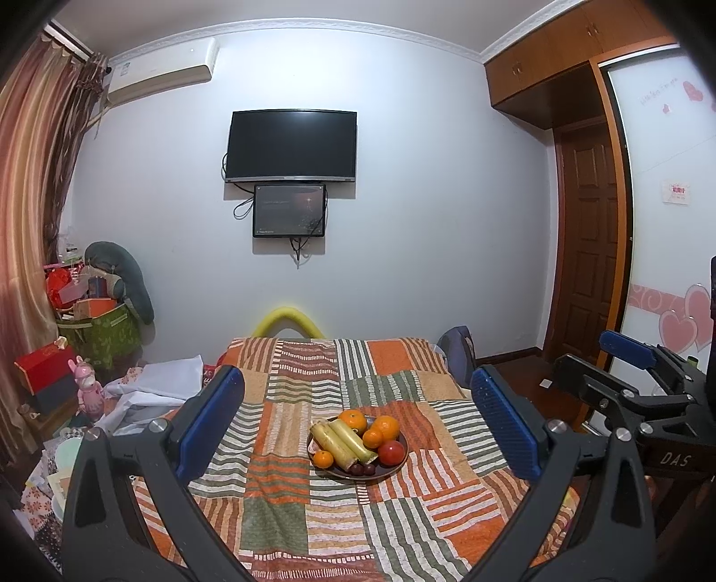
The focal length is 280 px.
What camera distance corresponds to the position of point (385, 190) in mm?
1548

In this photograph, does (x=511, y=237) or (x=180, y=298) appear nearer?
(x=180, y=298)

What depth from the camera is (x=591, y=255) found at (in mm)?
1482

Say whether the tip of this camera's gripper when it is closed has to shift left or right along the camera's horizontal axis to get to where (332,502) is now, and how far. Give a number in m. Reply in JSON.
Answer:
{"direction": "left", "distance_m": 0.042}

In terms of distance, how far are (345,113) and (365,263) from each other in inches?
35.40

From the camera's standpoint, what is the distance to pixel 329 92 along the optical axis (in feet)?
4.44

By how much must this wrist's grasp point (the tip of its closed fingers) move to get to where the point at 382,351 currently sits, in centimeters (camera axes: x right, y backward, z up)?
(7.3, -72.4, -16.3)

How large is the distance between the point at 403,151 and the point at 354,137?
334mm

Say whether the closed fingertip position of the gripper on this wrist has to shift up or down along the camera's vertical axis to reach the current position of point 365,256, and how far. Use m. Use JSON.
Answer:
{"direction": "up", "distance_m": 0.224}

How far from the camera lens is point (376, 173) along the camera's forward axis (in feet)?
4.98

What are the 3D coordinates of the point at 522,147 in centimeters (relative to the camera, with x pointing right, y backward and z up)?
(128.9, -169.5, 111.6)

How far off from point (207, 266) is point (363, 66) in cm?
158.7

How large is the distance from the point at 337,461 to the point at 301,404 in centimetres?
22.7

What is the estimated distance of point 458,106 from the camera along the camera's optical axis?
1.53 metres

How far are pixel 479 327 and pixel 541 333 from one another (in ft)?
2.41

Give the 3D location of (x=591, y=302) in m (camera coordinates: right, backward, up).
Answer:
(1.709, -1.491, -0.104)

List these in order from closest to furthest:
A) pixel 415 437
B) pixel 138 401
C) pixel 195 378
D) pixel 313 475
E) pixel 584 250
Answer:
pixel 313 475, pixel 415 437, pixel 138 401, pixel 195 378, pixel 584 250

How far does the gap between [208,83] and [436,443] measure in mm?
2070

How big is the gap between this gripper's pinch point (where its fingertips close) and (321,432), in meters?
0.38

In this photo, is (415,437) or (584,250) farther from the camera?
(584,250)

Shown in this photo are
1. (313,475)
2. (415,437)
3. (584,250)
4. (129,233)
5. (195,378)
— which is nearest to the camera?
(313,475)

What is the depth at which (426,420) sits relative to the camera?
557mm

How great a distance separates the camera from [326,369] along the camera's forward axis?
0.77 metres

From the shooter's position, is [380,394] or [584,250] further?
[584,250]

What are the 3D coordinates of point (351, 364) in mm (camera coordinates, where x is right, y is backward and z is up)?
(-23, -803, -226)

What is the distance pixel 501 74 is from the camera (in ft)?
4.39

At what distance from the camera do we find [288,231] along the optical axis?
4.612ft
